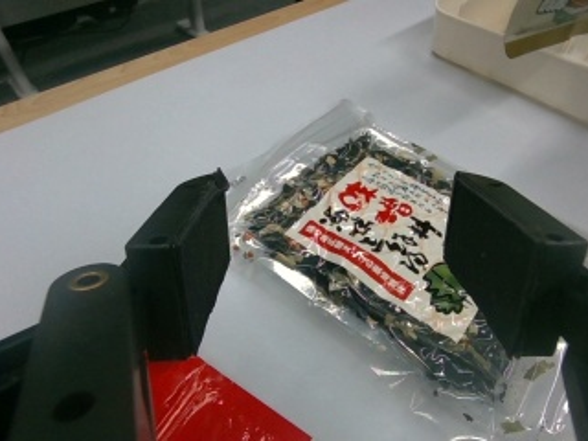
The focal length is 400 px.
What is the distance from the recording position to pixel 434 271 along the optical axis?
233 millimetres

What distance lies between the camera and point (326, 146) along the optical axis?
314mm

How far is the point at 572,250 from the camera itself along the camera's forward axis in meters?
0.072

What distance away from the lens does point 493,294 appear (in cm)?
8.7

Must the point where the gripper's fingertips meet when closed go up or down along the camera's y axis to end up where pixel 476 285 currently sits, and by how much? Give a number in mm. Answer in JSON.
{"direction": "down", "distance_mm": 20}

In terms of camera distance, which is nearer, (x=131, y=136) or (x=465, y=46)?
(x=131, y=136)

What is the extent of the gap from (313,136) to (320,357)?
180 mm

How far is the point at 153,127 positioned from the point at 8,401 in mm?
313

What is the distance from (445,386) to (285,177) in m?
0.171

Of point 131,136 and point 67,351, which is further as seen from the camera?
point 131,136

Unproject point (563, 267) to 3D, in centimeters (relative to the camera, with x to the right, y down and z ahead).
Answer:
(5.1, 0.9, 7.3)

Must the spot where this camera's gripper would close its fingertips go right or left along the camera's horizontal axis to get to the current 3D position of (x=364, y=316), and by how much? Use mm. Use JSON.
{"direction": "right", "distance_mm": 29}

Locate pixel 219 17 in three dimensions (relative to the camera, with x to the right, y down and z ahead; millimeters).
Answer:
(-382, -1049, 2073)

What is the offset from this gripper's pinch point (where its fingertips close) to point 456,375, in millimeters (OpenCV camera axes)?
(70, 82, 86)

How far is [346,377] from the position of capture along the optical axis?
0.677ft

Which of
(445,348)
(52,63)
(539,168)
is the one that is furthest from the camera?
(52,63)

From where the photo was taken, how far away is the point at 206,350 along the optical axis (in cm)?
21.8

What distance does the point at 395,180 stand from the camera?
11.27 inches

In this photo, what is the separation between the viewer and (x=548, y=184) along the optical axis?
0.998 ft

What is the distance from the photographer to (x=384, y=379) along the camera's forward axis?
20.5cm

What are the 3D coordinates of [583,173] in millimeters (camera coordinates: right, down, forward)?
(238, -39, 313)

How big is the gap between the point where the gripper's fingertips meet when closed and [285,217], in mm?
158

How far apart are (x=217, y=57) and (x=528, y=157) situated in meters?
0.322

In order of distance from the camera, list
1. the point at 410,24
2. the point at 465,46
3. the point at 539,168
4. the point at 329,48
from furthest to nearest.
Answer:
the point at 410,24 > the point at 329,48 > the point at 465,46 > the point at 539,168

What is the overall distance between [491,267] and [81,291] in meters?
0.083

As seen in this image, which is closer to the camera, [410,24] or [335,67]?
[335,67]

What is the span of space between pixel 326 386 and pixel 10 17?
174.1cm
